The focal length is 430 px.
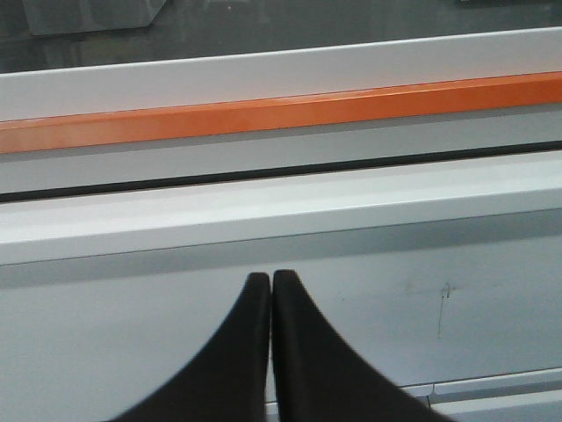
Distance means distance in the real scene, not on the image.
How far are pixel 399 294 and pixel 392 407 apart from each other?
34.7 centimetres

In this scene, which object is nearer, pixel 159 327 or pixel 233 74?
pixel 233 74

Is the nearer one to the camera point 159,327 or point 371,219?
point 371,219

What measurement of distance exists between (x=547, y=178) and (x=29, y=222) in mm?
425

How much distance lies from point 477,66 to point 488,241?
0.15 meters

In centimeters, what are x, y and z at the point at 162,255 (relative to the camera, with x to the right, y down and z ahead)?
(-8.9, 5.3, 35.7)

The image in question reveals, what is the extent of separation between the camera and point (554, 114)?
1.263 feet

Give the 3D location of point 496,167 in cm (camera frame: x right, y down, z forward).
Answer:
(19.4, -2.0, 37.5)

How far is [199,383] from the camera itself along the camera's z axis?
0.07 metres

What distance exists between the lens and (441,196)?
0.35 m

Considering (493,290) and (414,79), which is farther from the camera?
(493,290)

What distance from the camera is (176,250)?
0.35m

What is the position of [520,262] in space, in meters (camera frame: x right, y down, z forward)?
(0.223, 0.064, 0.390)

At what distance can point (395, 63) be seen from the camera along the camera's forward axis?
36.1 cm

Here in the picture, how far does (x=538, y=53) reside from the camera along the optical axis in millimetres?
367

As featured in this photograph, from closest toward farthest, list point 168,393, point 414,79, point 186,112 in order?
point 168,393
point 186,112
point 414,79

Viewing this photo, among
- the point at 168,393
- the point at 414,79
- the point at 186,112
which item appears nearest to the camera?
the point at 168,393

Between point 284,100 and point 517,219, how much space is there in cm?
22.2

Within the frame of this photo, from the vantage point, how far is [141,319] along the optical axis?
382 millimetres

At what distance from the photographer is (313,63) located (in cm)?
35.5

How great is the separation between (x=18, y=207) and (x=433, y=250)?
356 millimetres

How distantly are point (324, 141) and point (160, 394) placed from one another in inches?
12.79

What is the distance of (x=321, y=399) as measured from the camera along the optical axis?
64mm
